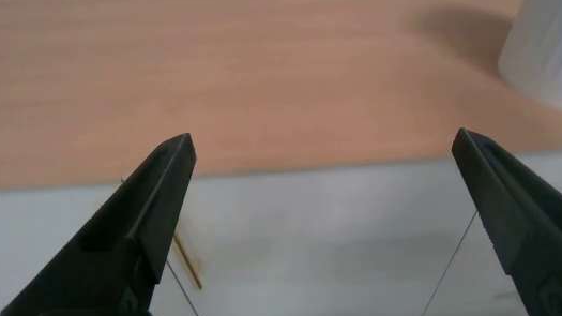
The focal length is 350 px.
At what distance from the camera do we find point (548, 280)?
3.00 inches

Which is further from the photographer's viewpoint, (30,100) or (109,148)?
(30,100)

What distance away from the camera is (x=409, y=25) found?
0.52m

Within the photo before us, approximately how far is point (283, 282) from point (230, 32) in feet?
1.27

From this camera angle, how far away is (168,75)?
44.2cm

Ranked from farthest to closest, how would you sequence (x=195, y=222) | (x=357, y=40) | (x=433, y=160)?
(x=357, y=40) → (x=195, y=222) → (x=433, y=160)

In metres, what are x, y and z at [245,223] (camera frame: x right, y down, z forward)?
(-0.039, 0.074, 0.396)

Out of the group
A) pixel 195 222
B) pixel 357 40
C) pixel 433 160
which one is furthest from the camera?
pixel 357 40

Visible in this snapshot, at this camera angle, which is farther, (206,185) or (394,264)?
(394,264)

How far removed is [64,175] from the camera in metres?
0.32

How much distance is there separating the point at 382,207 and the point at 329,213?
6.3 cm

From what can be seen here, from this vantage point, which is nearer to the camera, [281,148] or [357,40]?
[281,148]

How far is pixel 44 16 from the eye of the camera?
2.037 feet

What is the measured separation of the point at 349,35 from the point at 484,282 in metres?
0.50

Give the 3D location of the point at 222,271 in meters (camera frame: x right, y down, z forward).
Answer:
(-0.080, 0.156, 0.483)

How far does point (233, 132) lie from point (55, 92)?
0.800ft

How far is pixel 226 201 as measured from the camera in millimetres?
364

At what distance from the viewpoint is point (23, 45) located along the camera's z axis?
0.54m

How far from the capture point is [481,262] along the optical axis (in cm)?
53.7

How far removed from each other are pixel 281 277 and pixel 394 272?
0.18 m

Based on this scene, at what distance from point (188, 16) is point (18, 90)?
0.27 m

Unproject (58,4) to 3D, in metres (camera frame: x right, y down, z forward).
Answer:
(-0.415, -0.286, 0.665)

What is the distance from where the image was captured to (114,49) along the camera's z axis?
0.51m
